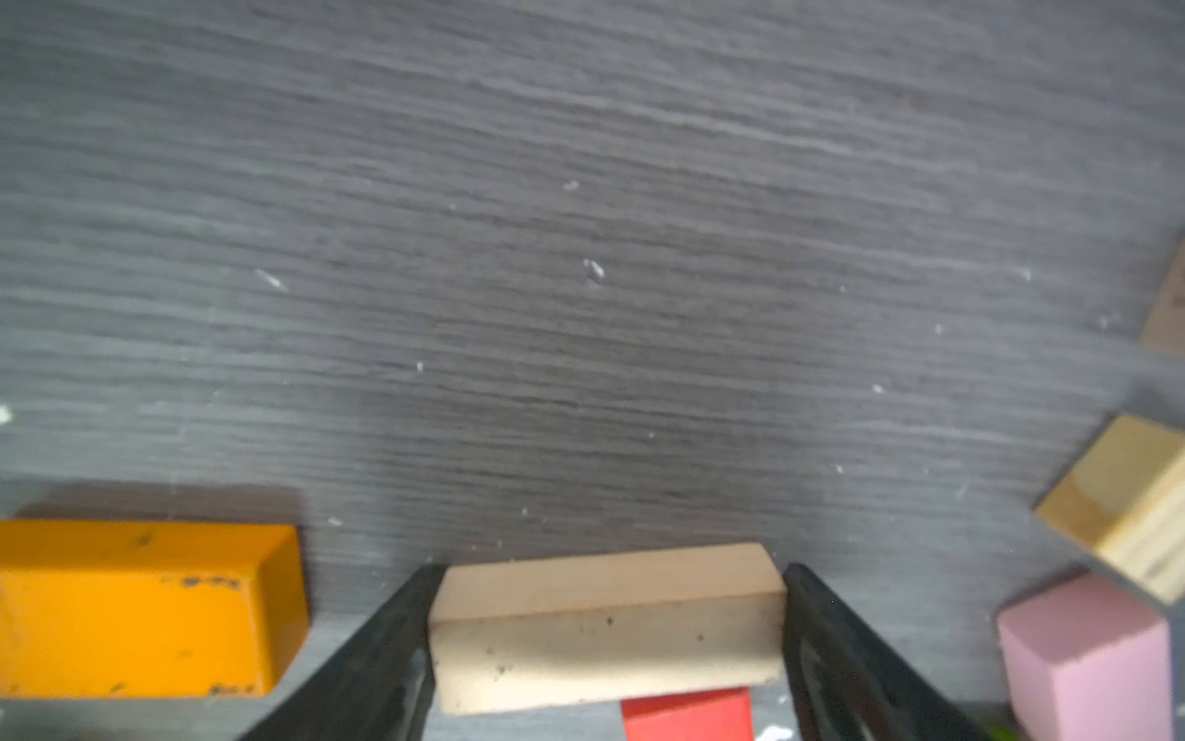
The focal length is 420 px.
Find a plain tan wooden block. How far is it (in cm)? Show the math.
Position in the image: (586, 628)
Endpoints: (429, 643), (784, 614)
Size in the image = √((784 - 429)² + (643 - 614)²) = 356 px
Real size ≈ 7.2 cm
Distance from the camera = focal length · real size / size in the image = 420 · 7.2 / 356 = 8.5 cm
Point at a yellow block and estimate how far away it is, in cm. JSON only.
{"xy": [137, 608], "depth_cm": 7.9}
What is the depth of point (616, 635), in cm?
8.4
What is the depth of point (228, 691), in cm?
8.3
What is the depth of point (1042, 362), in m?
0.095
